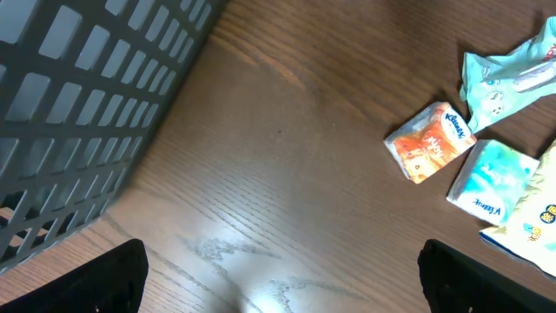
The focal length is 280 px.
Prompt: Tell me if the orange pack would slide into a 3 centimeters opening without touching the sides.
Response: Nope

